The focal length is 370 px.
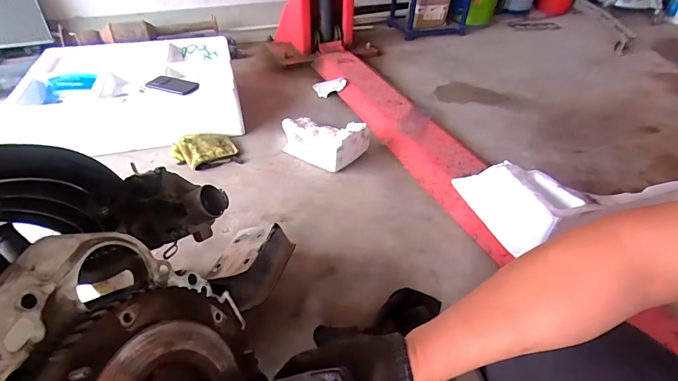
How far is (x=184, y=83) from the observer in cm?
119.5

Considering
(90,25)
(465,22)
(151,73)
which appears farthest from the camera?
(465,22)

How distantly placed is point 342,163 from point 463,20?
184.1cm

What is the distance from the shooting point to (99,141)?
1259mm

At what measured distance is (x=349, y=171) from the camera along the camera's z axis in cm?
120.4

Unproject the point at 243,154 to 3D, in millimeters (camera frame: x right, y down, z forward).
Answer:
(-323, -123, 1252)

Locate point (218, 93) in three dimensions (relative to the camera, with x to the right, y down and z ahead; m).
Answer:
(-0.399, -0.321, 1.216)

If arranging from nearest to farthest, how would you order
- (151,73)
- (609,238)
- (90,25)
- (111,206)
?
(609,238)
(111,206)
(151,73)
(90,25)

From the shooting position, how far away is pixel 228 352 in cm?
41.9

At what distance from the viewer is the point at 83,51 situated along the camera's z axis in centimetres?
142.2

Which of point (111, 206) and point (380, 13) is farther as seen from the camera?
point (380, 13)

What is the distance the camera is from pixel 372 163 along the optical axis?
1.24 m

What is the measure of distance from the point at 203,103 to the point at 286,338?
84.8 centimetres

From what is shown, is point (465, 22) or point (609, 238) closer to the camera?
point (609, 238)

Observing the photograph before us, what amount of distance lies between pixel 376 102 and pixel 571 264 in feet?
3.85

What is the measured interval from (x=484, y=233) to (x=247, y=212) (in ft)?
2.12

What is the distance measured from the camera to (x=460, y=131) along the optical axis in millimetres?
1428

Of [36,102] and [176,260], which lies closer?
[176,260]

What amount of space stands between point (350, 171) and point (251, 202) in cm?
33.9

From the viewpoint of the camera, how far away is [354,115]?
58.48 inches

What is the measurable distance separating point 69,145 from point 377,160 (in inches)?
40.67

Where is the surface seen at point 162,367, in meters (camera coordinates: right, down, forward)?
(-0.168, 0.168, 0.351)

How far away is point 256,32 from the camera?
200.1 centimetres
